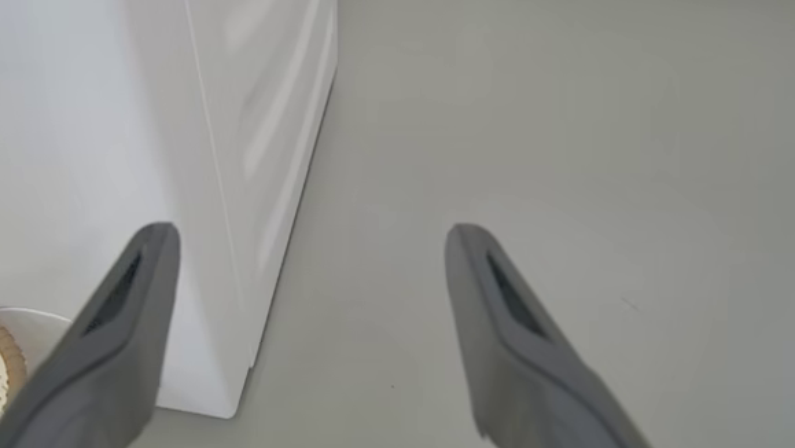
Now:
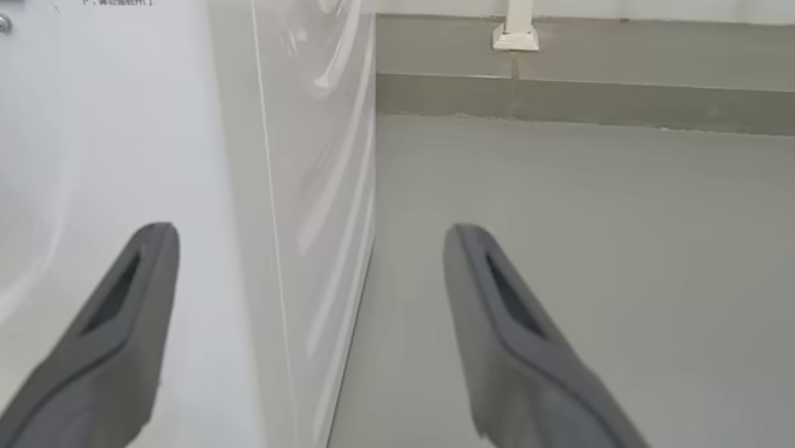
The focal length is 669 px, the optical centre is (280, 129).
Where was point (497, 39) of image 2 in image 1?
out of view
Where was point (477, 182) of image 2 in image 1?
[449, 5]
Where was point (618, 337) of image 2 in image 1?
[592, 161]
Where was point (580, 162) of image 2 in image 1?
out of view
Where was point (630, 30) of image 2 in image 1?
out of view
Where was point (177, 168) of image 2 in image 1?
out of view
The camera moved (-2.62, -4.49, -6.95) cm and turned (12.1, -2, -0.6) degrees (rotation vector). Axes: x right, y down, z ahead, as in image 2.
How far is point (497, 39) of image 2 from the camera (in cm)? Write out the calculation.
Match in image 1: out of view, so can't triangulate
Depth by eye: about 102.1 cm
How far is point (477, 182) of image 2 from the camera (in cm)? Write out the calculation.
Match in image 1: (449, 5)
Lens distortion: small
Without the rotation = (449, 5) rotated by (-12.1, 2, 0.6) degrees = (472, 149)
Shift in y = 149 - 182 = -33 px
Pixels from centre = 149 - 129 = 20 px
Depth = (focal length * move down - pixels from centre * move ahead) / shift = (669 * (-4.49) - 20 * (-6.95)) / (-33) = (-3003.81 - (-139)) / (-33) = -2864.81 / (-33) = 86.8 cm
